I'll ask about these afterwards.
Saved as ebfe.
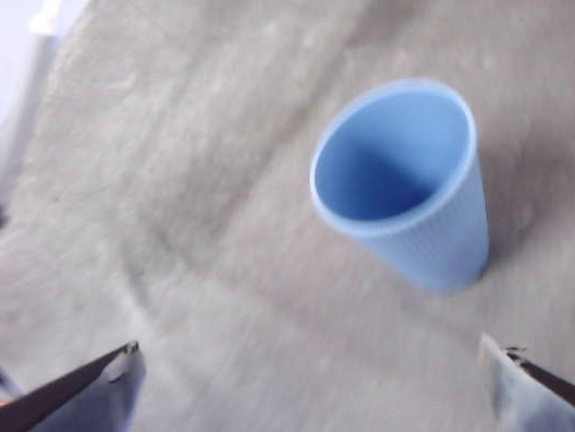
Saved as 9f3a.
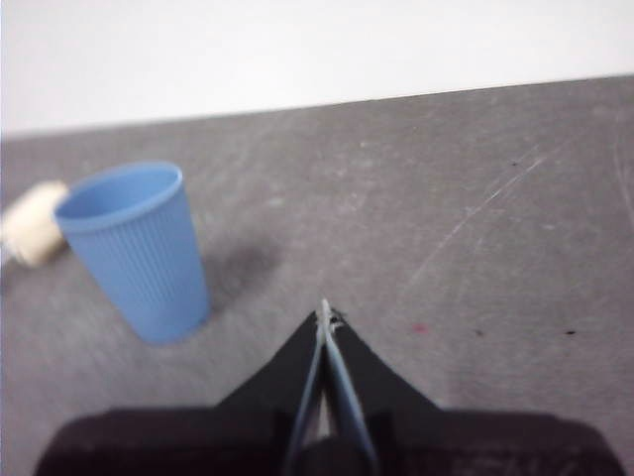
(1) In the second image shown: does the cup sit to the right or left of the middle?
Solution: Left
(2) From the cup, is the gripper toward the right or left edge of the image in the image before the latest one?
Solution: Left
